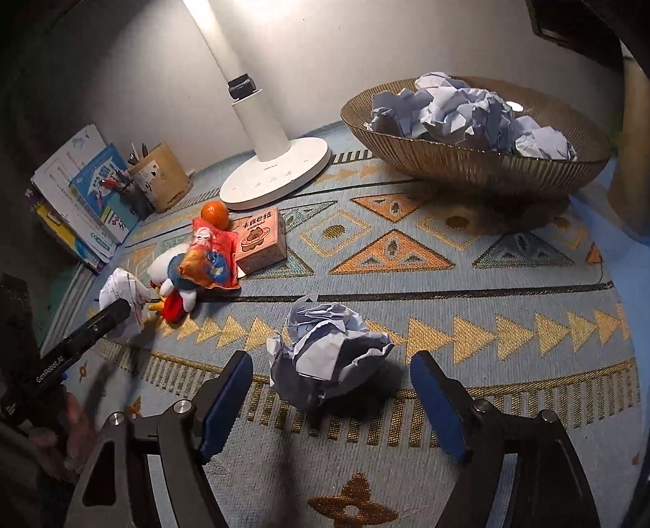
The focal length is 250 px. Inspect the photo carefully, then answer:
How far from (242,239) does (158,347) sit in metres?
0.132

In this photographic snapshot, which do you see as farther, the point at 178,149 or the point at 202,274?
the point at 178,149

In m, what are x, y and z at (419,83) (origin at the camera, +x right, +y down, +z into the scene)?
(0.110, -0.220, 0.233)

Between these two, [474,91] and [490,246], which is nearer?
[474,91]

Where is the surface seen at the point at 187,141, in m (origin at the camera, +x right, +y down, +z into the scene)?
(-0.270, -0.250, 0.410)

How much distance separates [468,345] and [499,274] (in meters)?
0.055

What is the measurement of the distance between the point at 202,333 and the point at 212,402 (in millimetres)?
136

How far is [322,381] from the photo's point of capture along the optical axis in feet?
0.339

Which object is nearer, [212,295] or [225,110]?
[212,295]

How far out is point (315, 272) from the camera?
7.49 inches

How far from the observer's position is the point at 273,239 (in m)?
0.199

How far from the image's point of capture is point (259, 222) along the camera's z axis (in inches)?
8.87

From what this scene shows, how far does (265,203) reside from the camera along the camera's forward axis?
275mm

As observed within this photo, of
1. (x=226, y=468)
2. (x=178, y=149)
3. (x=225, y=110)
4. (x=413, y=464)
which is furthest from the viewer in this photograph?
(x=178, y=149)

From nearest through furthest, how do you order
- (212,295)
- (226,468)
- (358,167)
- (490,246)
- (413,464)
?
(413,464), (226,468), (490,246), (212,295), (358,167)

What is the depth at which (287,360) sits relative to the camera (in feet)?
0.335

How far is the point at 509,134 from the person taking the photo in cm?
12.1

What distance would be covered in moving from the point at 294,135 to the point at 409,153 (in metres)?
0.293

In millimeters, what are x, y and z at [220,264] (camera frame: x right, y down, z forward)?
(-87, -1, 199)

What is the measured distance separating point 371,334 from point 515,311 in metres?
0.094

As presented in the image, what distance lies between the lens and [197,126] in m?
0.384

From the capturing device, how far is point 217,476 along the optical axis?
0.348ft

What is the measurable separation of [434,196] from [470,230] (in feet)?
0.169
